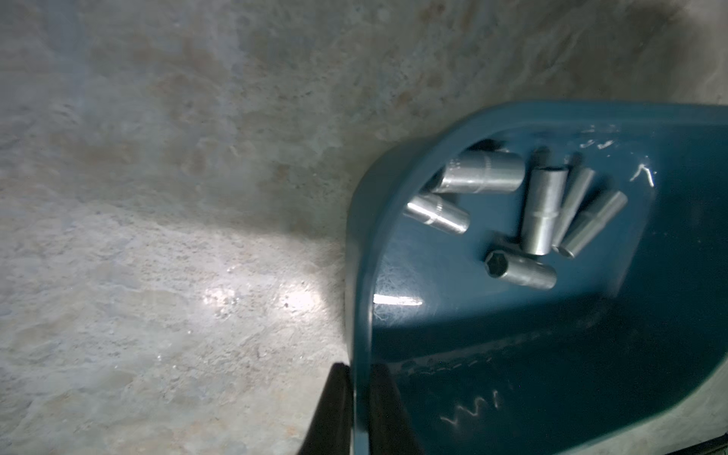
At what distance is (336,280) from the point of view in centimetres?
14.1

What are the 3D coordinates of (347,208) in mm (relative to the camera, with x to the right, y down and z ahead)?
(-6, -10, 130)

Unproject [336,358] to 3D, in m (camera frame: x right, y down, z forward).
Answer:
(-0.015, 0.075, 0.159)

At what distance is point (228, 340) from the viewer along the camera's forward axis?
5.40 inches

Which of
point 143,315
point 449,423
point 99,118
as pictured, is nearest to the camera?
point 99,118

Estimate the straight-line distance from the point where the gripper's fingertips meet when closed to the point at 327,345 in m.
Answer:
0.064

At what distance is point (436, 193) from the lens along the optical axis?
12.5 cm

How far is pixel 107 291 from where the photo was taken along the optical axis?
0.114 meters

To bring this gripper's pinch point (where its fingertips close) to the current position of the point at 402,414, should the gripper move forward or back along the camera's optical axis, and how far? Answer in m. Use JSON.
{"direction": "back", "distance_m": 0.027}

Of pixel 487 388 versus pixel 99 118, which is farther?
pixel 487 388

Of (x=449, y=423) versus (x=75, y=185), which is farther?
(x=449, y=423)

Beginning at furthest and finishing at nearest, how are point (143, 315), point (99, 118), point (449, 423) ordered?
point (449, 423) > point (143, 315) > point (99, 118)

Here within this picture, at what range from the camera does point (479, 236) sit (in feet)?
0.487

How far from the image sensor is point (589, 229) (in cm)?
15.5

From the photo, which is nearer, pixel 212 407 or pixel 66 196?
pixel 66 196

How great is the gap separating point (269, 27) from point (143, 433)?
0.205 meters

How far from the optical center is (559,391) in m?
0.168

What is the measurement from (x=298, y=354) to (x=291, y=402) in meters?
0.036

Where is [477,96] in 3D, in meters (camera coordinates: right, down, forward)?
(0.059, -0.063, 0.129)

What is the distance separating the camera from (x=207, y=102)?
0.330ft

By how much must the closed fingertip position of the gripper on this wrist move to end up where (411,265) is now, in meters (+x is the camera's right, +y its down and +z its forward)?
(0.029, -0.032, 0.048)

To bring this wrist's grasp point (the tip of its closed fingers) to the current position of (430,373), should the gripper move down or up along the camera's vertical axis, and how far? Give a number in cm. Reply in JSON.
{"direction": "down", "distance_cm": 3.7}

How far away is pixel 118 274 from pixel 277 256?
2.66 inches

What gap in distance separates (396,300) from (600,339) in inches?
6.91

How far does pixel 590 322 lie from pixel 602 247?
0.063m

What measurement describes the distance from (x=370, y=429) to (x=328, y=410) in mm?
19

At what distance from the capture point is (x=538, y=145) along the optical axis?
13.6 centimetres
